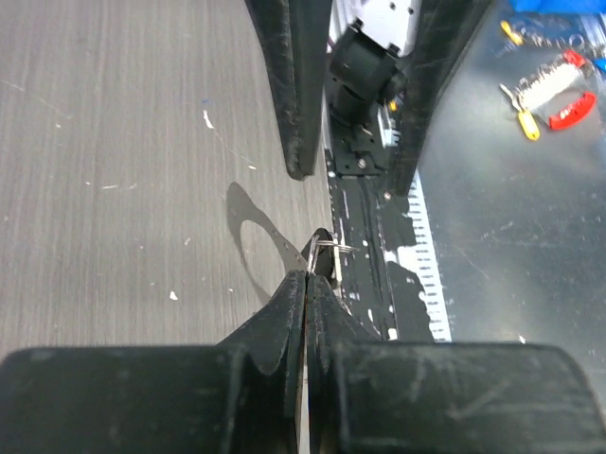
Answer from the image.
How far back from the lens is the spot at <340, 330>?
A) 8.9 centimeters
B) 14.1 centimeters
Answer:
A
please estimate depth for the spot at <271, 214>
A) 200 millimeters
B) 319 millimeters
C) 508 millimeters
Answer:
C
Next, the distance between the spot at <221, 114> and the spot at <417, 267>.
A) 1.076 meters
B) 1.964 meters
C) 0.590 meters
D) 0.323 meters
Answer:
D
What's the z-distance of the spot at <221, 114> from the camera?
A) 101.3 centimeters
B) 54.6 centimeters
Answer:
B
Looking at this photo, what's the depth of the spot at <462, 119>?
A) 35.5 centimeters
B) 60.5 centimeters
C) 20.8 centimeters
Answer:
B
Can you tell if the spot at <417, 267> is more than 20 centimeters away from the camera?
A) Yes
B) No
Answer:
A
